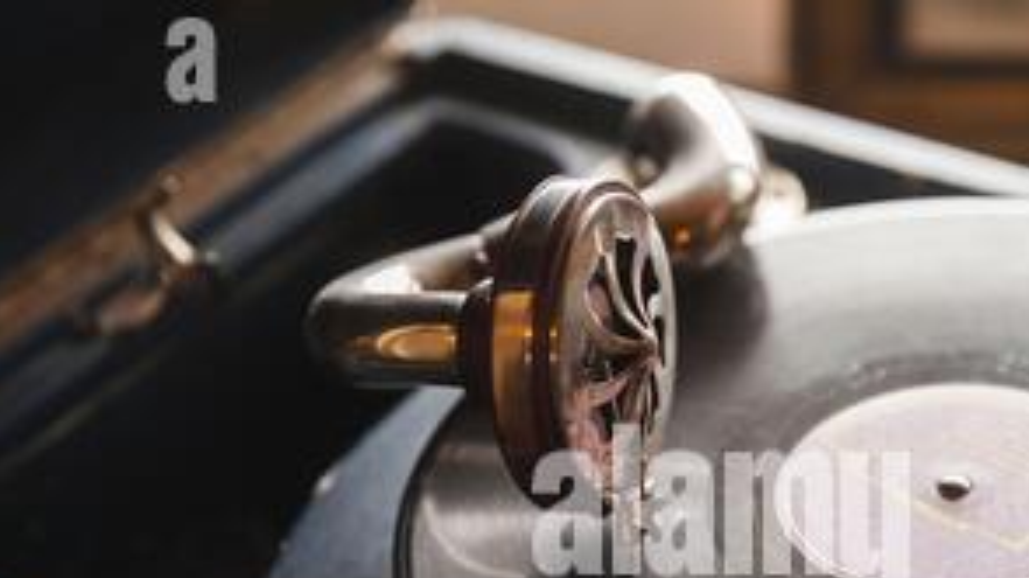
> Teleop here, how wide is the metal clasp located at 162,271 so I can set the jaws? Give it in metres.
0.023 metres
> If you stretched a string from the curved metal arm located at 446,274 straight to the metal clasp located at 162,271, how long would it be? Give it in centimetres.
13.1 centimetres
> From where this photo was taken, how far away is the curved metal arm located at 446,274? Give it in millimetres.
906 millimetres
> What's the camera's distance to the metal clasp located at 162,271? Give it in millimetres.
1010 millimetres
